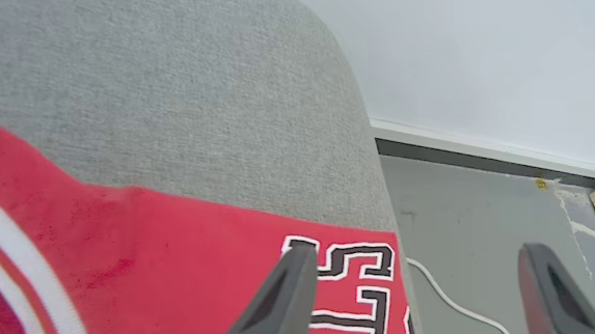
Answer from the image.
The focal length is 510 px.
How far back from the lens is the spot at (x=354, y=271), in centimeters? approx. 26.4 cm
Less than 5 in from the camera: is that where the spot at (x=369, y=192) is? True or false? false
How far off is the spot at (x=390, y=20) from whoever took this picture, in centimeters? approx. 59.0 cm
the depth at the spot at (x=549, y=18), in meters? approx. 0.582 m
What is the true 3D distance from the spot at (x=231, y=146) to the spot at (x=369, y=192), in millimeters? approx. 83 mm
